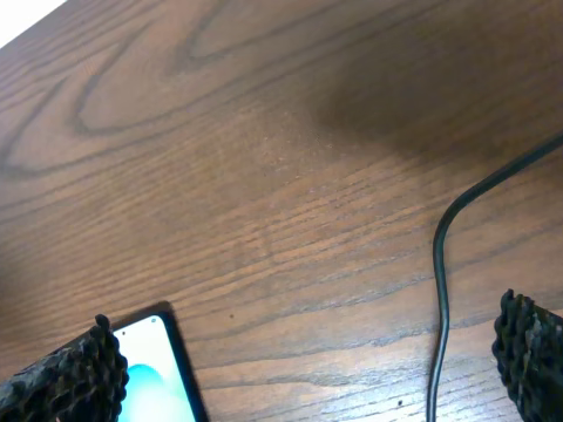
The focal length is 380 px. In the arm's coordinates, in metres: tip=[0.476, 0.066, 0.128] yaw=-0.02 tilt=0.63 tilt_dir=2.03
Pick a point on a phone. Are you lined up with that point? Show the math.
Phone: pixel (162, 399)
Going straight down, the gripper lands at: (370, 297)
Gap right in the image ≈ -0.138 m
Gap up in the image ≈ -0.073 m
Image right, in the arm's axes = (cos(yaw), sin(yaw)) = (cos(-0.02), sin(-0.02)) = (1.000, -0.020)
Image up, in the arm's axes = (-sin(yaw), cos(yaw)) = (0.020, 1.000)
Move = gap right × image right + gap up × image up = -0.138 × (1.000, -0.020) + (-0.073) × (0.020, 1.000) = (-0.139, -0.070) m
New position = tip + move = (0.476, 0.066) + (-0.139, -0.070) = (0.337, -0.004) m
Length of the move = √((-0.139)² + (-0.070)²) = 0.156 m
Lined up (within 0.02 m)? 0.156 ≥ 0.02, so no
